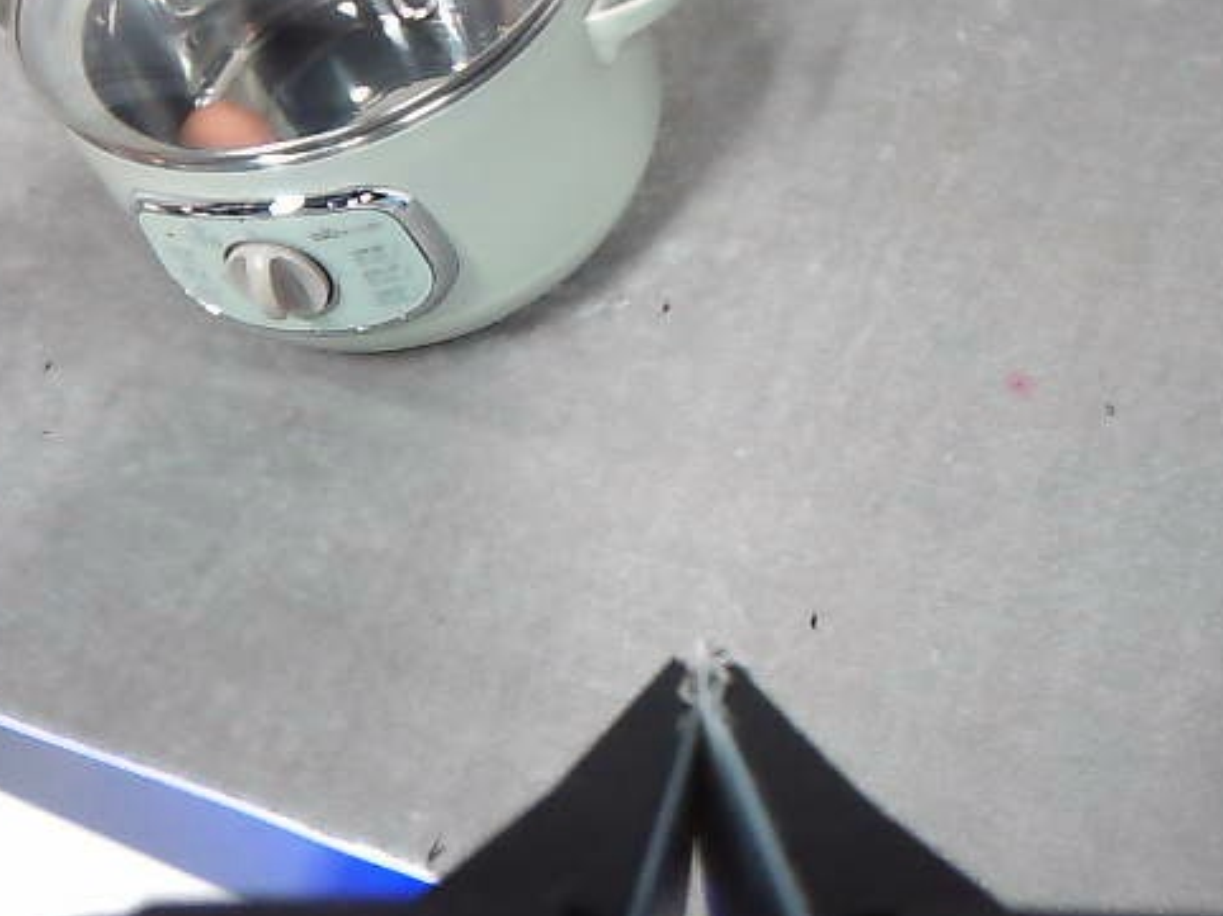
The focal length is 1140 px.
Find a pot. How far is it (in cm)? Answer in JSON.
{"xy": [356, 85], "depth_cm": 55.0}
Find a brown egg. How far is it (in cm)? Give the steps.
Position in the image: (222, 125)
Opposite edges: (183, 124), (267, 124)
Span in pixels = 267 - 183 = 84 px
Physical span ≈ 3.8 cm
Depth = focal length * physical span / span in pixels = 1140 * 3.8 / 84 = 51.6 cm
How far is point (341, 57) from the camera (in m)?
0.54
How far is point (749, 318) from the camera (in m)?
0.50
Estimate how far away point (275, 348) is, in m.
0.53
